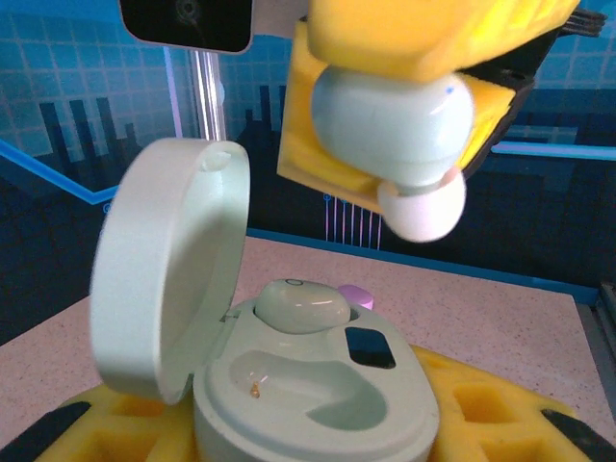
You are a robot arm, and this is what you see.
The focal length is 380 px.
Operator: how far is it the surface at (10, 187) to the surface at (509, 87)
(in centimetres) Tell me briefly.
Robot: Estimated: 58.6 cm.
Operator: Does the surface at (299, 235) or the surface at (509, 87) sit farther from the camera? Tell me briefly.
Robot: The surface at (299, 235), I'd say.
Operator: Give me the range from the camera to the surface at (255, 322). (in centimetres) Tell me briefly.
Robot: 7.6 cm.
